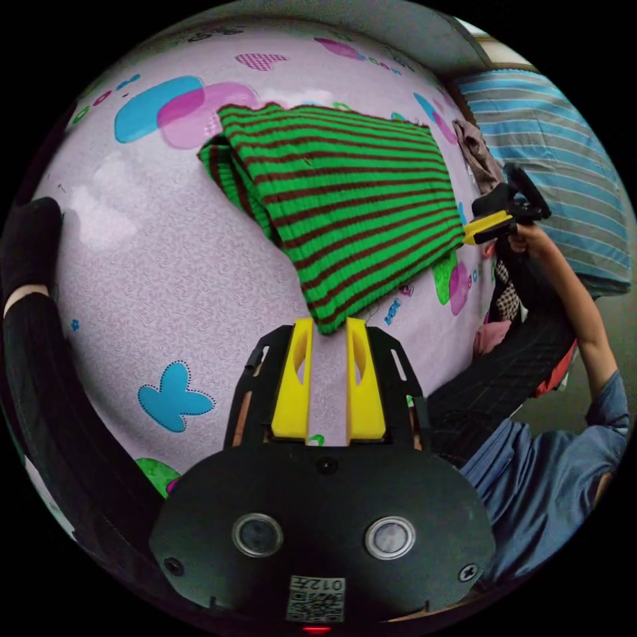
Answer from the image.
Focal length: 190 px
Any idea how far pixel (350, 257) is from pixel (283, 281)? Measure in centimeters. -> 6.9 cm
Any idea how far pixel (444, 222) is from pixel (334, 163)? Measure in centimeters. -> 20.4 cm
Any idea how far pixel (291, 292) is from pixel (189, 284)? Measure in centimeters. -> 9.5 cm
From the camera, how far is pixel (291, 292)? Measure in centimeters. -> 18.0 cm
